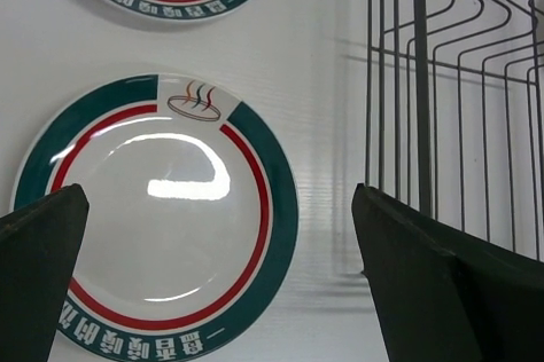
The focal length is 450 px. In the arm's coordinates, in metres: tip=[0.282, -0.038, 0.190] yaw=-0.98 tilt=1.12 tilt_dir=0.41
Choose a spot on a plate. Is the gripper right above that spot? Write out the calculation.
Plate: pixel (183, 173)
Where the gripper would land: (138, 219)
Offset right in the image ≈ 0.031 m
Offset up in the image ≈ 0.034 m
Image right, in the arm's axes = (cos(yaw), sin(yaw)) = (cos(-0.98), sin(-0.98)) = (0.557, -0.830)
Image up, in the arm's axes = (-sin(yaw), cos(yaw)) = (0.830, 0.557)
Move = offset right × image right + offset up × image up = 0.031 × (0.557, -0.830) + 0.034 × (0.830, 0.557) = (0.045, -0.007) m
Goal = tip + move = (0.282, -0.038) + (0.045, -0.007) = (0.327, -0.045) m
Length of the move = √(0.045² + (-0.007)²) = 0.046 m
Lined up (within 0.02 m)? 0.046 ≥ 0.02, so no
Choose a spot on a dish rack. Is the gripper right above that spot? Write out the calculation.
Dish rack: pixel (483, 133)
Where the gripper would land: (138, 219)
Offset right in the image ≈ 0.338 m
Offset up in the image ≈ 0.086 m
Image right, in the arm's axes = (cos(yaw), sin(yaw)) = (cos(-0.98), sin(-0.98)) = (0.557, -0.830)
Image up, in the arm's axes = (-sin(yaw), cos(yaw)) = (0.830, 0.557)
Move = offset right × image right + offset up × image up = 0.338 × (0.557, -0.830) + 0.086 × (0.830, 0.557) = (0.260, -0.233) m
Goal = tip + move = (0.282, -0.038) + (0.260, -0.233) = (0.542, -0.271) m
Length of the move = √(0.260² + (-0.233)²) = 0.349 m
Lined up (within 0.02 m)? 0.349 ≥ 0.02, so no
